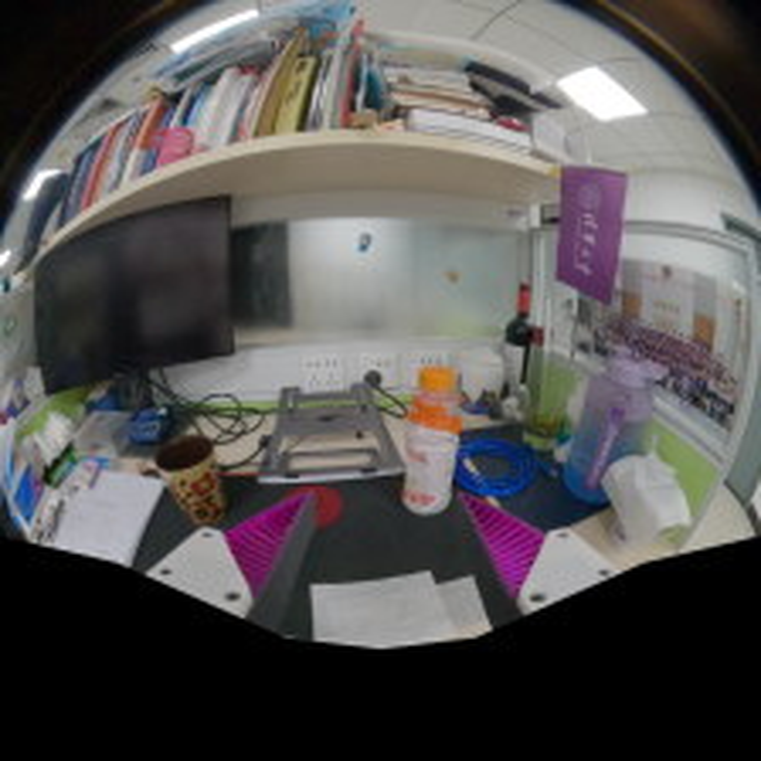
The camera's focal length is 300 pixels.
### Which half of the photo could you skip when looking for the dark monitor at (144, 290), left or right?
Right

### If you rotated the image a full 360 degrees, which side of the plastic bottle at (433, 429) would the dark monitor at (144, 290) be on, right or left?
Left

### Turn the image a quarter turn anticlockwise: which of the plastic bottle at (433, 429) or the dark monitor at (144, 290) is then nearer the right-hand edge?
The plastic bottle

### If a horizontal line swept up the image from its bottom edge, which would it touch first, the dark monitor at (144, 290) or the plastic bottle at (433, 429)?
The plastic bottle

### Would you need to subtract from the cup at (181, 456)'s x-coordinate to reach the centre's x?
No

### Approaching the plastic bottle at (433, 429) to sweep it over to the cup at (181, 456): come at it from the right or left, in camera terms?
Right

